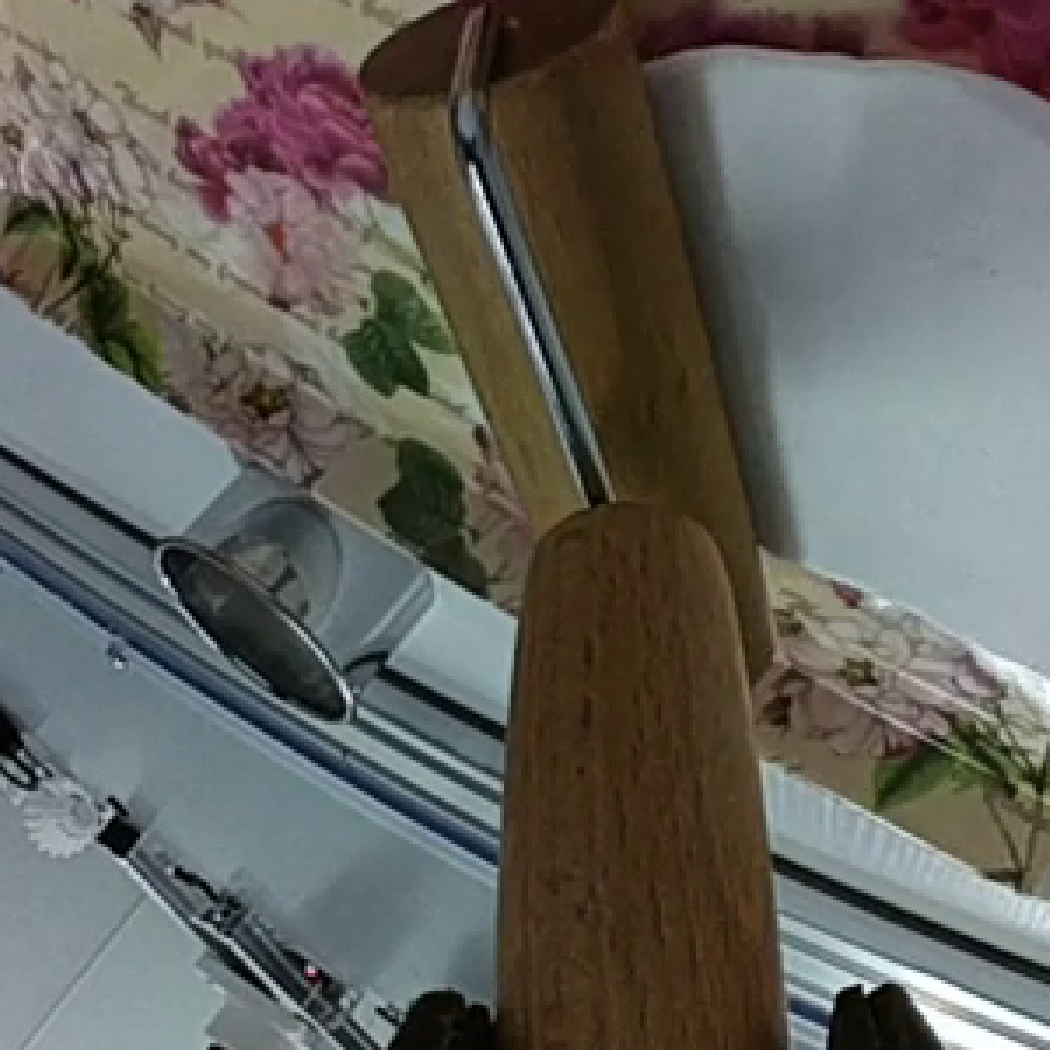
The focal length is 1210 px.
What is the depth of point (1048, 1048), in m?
0.27
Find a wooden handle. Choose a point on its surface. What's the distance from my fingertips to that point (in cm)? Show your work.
Where the fingertips would meet: pixel (711, 1030), depth ≈ 9.4 cm
Wooden handle: pixel (645, 1009), depth ≈ 8.6 cm
Ahead = object depth - fingertip depth = 8.6 - 9.4 = -0.8 cm
Right of the fingertips ≈ -0.5 cm
Down from the fingertips ≈ -0.6 cm
Total distance = √(ahead² + right² + down²) = √((-0.8)² + (-0.5)² + (-0.6)²) = 1.1 cm
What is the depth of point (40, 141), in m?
0.23
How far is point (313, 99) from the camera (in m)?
0.18
